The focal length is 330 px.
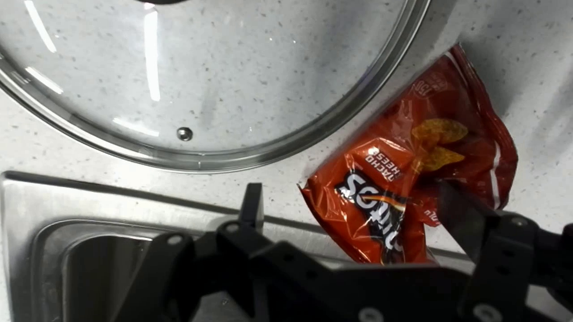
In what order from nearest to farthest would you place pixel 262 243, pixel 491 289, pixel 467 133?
pixel 491 289 → pixel 262 243 → pixel 467 133

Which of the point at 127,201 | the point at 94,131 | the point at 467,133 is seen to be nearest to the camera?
the point at 467,133

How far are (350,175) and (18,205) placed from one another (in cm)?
24.7

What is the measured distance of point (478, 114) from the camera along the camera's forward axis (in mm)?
197

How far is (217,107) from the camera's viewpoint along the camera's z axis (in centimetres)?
22.2

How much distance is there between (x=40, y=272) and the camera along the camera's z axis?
0.927 ft

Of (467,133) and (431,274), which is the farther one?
(467,133)

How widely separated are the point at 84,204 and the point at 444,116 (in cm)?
26.3

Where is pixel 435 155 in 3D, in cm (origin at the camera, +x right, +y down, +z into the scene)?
(8.9, -0.1, 20.0)

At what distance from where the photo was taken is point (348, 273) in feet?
0.280

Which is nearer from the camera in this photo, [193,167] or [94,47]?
[94,47]

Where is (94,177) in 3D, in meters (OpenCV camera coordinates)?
(-0.144, 0.015, 0.241)

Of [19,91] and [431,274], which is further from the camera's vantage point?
[19,91]

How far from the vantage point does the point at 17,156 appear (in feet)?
0.753

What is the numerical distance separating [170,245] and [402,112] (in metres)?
0.164

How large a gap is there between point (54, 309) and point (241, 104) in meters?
0.274

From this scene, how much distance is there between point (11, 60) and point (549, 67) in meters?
0.349

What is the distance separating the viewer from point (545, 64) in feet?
0.732

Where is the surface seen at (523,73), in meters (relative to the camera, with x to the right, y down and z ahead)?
(0.161, -0.058, 0.225)

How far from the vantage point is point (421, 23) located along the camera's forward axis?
205 mm

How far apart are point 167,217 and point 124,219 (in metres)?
0.034

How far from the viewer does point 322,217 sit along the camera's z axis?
23.5cm

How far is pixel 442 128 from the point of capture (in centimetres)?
19.2
